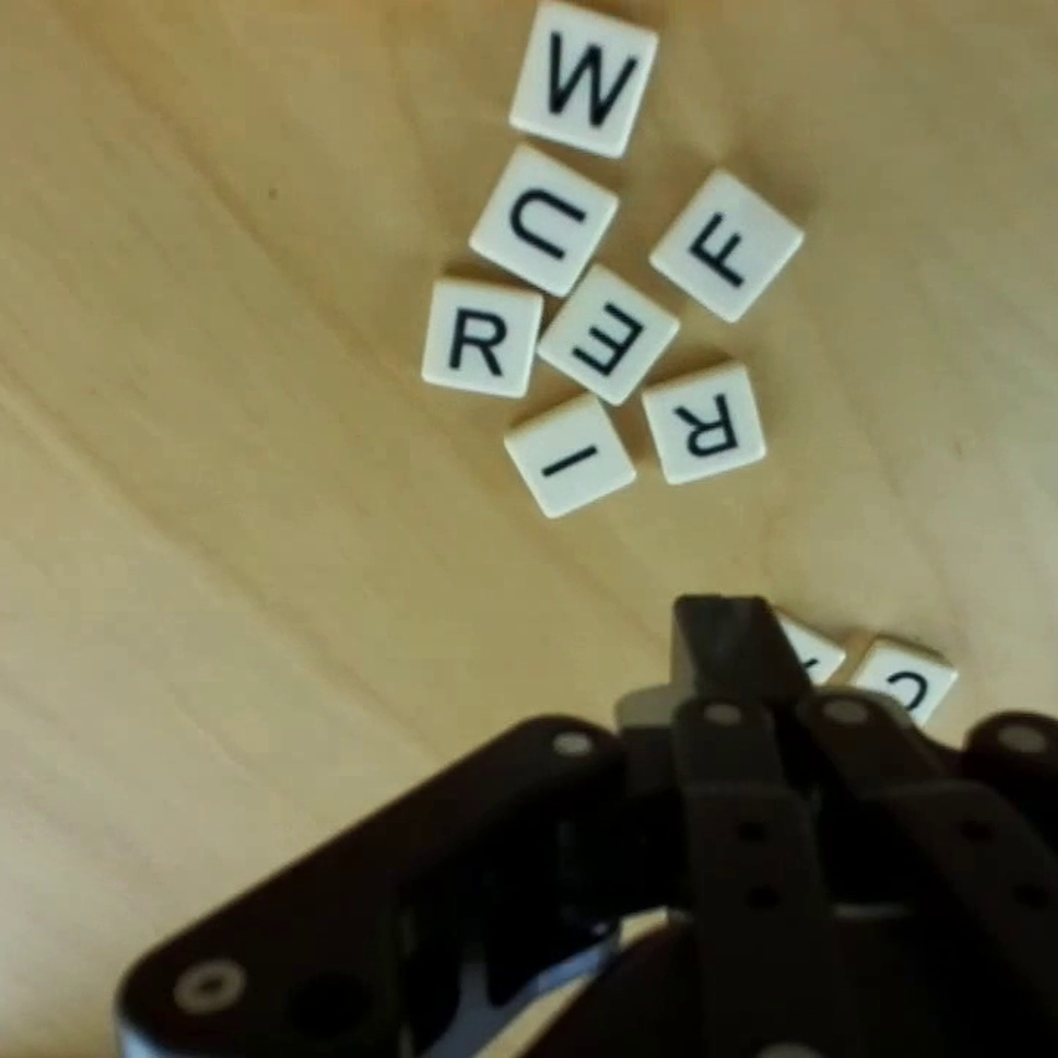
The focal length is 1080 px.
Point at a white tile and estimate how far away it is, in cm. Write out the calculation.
Pixel: (733, 240)
Endpoints: (689, 295), (763, 200)
Apparent span = √((763 - 689)² + (295 - 200)²) = 120 px
Real span ≈ 1.9 cm
Depth = focal length × real span / apparent span = 1080 × 1.9 / 120 = 17.1 cm
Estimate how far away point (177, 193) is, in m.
0.176
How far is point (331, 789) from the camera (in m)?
0.238
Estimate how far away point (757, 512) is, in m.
0.206
